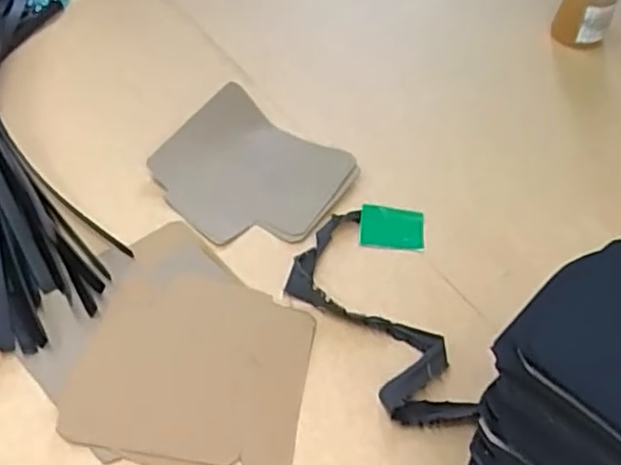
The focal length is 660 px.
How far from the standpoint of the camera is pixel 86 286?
21.68 inches

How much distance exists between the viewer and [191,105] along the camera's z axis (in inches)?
27.05

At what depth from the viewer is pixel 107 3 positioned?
843 mm

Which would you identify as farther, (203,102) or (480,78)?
(480,78)

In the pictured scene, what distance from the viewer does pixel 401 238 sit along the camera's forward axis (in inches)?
24.12

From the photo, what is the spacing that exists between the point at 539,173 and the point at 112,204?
1.452 ft

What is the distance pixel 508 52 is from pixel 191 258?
1.510 ft

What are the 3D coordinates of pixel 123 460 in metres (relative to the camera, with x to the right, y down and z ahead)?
(-0.134, 0.163, 0.475)

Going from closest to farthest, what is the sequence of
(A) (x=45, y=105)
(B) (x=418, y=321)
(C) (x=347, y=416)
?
(C) (x=347, y=416), (B) (x=418, y=321), (A) (x=45, y=105)

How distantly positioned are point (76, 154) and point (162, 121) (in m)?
0.092

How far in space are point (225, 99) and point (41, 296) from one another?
0.880 feet

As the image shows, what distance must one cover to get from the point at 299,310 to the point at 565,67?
1.570 feet

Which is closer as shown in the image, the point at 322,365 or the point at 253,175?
the point at 322,365

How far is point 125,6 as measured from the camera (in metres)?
0.836

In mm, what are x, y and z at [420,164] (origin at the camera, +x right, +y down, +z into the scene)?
(121, -75, 729)

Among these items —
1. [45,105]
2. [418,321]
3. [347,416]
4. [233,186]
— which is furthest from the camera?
[45,105]

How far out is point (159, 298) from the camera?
56.6 cm

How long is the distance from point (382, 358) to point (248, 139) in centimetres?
26.5

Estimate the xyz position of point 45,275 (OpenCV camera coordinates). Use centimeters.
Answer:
(-22.4, 3.7, 56.2)

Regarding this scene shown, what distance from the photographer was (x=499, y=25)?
0.807 m

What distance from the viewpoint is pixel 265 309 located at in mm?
563

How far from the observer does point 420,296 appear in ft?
1.894

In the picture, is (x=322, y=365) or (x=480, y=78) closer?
(x=322, y=365)
